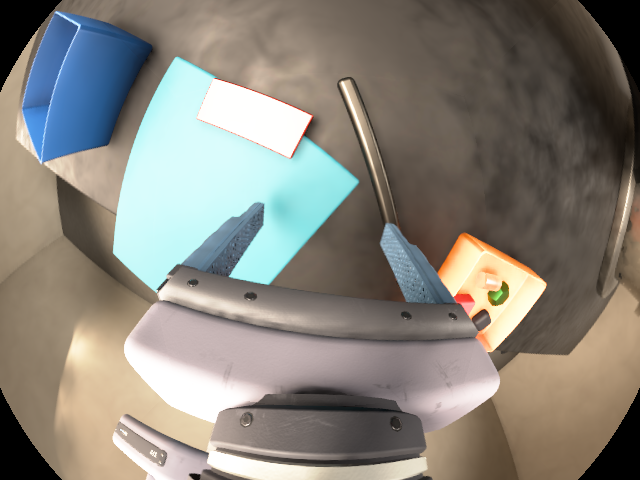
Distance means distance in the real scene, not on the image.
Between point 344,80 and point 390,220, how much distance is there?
0.501 ft

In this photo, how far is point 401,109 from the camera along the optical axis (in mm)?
184

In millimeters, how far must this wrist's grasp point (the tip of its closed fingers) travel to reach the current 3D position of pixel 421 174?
125

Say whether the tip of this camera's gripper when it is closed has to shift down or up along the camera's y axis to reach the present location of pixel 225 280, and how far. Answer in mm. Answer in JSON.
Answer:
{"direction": "down", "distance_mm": 32}

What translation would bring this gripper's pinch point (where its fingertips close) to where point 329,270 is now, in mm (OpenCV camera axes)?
(8, 56, 65)

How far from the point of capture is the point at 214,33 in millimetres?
140

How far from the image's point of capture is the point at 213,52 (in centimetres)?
15.3

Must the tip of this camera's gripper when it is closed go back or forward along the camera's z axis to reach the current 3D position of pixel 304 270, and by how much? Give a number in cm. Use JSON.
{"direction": "forward", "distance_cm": 6.6}

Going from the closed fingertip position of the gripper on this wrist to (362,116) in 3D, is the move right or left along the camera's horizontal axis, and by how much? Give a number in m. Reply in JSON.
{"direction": "right", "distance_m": 0.036}

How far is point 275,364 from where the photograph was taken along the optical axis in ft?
0.158

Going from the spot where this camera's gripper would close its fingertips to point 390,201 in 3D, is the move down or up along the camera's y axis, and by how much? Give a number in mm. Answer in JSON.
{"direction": "up", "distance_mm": 24}

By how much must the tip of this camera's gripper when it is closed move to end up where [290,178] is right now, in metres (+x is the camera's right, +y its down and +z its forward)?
(-0.035, -0.048, 0.007)

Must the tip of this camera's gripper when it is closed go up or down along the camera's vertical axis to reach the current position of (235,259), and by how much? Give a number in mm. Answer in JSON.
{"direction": "down", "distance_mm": 29}

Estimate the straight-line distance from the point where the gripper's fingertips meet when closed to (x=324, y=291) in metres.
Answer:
0.119

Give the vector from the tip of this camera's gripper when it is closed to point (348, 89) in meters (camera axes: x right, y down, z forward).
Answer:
(0.022, -0.125, -0.044)

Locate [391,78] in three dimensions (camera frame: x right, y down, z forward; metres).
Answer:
(0.075, -0.169, 0.169)

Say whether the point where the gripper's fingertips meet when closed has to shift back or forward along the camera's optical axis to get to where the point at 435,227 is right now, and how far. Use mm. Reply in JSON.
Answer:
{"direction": "forward", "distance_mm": 34}

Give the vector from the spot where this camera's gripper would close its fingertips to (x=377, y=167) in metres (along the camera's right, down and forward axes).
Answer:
(0.053, -0.056, -0.011)
